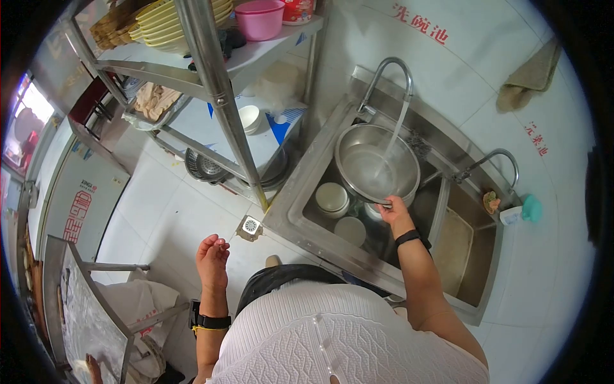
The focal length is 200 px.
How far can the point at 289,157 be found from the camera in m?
1.115

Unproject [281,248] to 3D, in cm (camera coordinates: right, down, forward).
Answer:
(-12.5, 34.5, 127.5)

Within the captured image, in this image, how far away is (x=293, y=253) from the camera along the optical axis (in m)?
1.269

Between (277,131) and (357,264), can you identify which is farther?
(277,131)

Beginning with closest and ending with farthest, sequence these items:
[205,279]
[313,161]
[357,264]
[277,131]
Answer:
[205,279]
[357,264]
[313,161]
[277,131]

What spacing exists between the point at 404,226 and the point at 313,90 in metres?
0.668

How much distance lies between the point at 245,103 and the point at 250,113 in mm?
208

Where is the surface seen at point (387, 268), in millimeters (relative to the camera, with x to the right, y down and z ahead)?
(300, 245, 601)

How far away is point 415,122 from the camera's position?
0.560 metres

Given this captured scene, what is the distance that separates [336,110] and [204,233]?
3.745 ft

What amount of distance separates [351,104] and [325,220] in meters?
0.454

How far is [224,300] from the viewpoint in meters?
0.340

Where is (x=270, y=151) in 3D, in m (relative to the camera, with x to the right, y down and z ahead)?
(-0.121, -0.179, 0.755)

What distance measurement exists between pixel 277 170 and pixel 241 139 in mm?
622

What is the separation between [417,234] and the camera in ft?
1.307

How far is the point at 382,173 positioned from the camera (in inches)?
26.33

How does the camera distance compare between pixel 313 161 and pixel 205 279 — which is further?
pixel 313 161

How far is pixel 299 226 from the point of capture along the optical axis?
517mm

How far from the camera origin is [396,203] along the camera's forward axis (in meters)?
0.489

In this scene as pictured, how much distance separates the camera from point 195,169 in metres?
1.090

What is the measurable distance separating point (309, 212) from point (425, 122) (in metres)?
0.571

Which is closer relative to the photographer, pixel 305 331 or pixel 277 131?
pixel 305 331

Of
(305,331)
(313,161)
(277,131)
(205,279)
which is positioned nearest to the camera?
(305,331)
